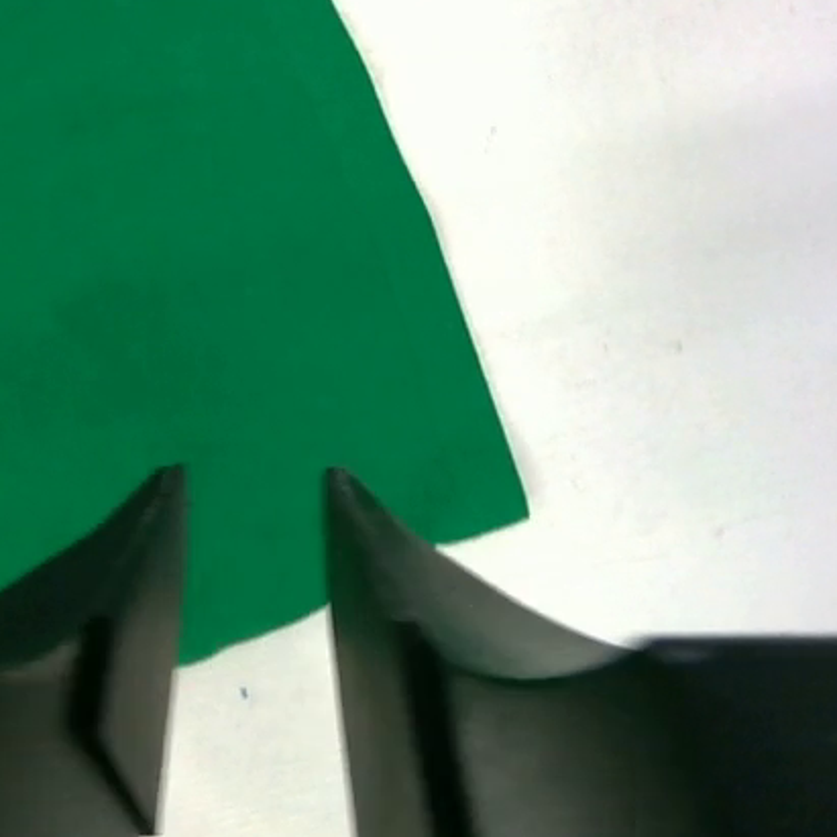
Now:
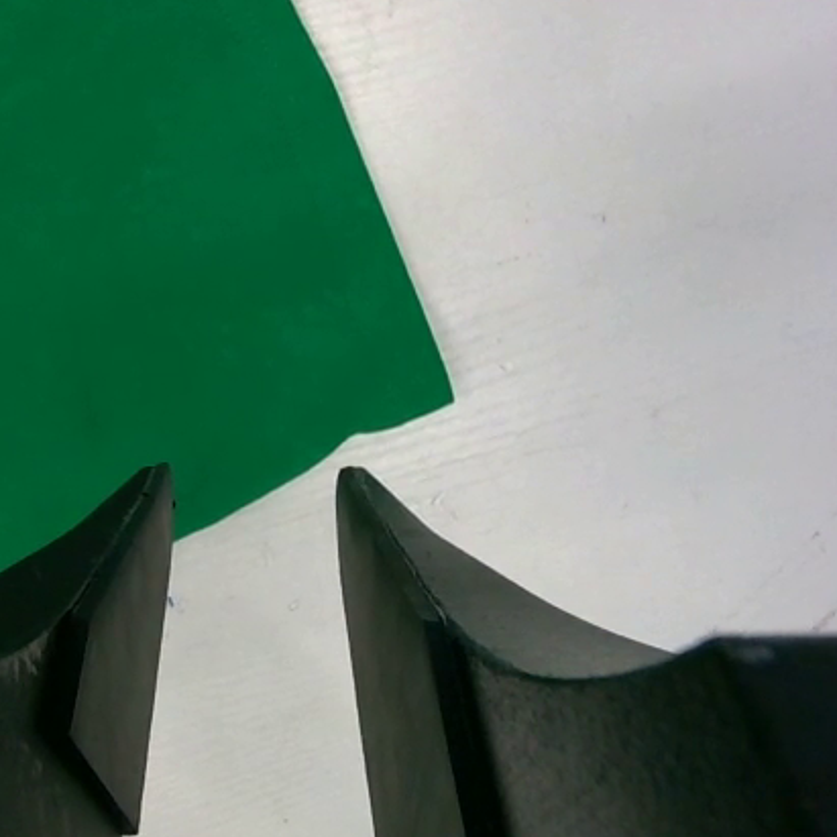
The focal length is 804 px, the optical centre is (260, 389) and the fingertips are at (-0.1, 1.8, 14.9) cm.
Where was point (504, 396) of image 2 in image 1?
[575, 510]
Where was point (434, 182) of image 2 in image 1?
[519, 305]
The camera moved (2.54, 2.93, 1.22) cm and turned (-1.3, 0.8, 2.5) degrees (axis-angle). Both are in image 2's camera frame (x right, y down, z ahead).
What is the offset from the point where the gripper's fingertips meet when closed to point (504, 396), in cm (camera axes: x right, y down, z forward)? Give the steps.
In image 1: (575, 510)
Lens distortion: small
With the camera's turn undone = (575, 510) rotated by (1.3, -0.8, -2.5) degrees = (566, 477)
Parallax in y = 477 − 396 = 81 px
Pixels from centre = 477 − 389 = 88 px
Depth = (focal length × move down − pixels from centre × move ahead) ÷ parallax = (804 × 2.93 − 88 × 1.22) ÷ 81 = (2355.72 − 107.36) ÷ 81 = 2248.36 ÷ 81 = 27.8 cm
Right of the camera = (x − centre x) × depth ÷ focal length = (504 − 260) × 27.8 ÷ 804 = 8.4 cm
Down from the camera = (y − centre y) × depth ÷ focal length = (396 − 389) × 27.8 ÷ 804 = 0.2 cm
From the fingertips = (right, down, depth) − fingertips = (8.4, 0.2, 27.8) − (-0.1, 1.8, 14.9) = (8.5, -1.6, 12.9) cm
Between the fingers? no
